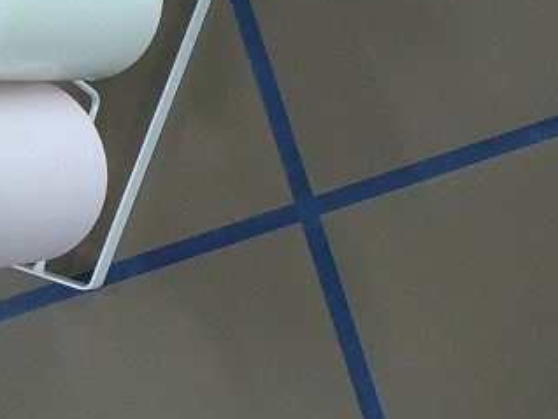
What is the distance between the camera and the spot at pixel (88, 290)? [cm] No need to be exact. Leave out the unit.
42
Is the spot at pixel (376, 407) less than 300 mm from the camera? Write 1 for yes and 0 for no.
0
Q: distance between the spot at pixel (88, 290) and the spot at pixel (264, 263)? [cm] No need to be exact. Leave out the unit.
9
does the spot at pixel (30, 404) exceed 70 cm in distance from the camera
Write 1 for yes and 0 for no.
0
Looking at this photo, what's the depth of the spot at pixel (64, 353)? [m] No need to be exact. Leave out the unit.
0.42
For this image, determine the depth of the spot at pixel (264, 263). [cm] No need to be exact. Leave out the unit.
41
